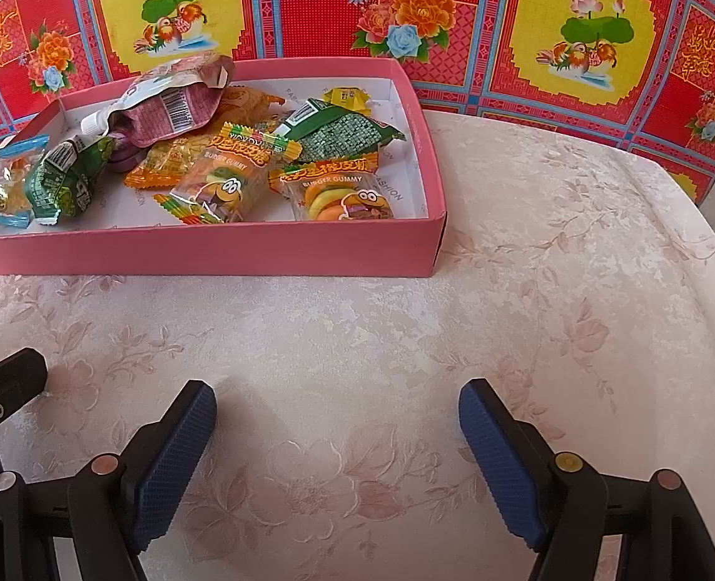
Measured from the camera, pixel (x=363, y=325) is 0.14 m away.
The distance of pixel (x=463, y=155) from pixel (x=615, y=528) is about 0.20 m.
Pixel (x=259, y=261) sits 0.14 m from the camera.
